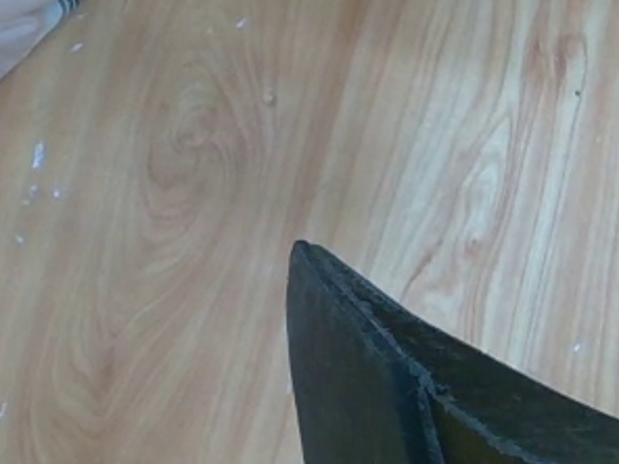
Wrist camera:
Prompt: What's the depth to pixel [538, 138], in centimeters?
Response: 30.2 cm

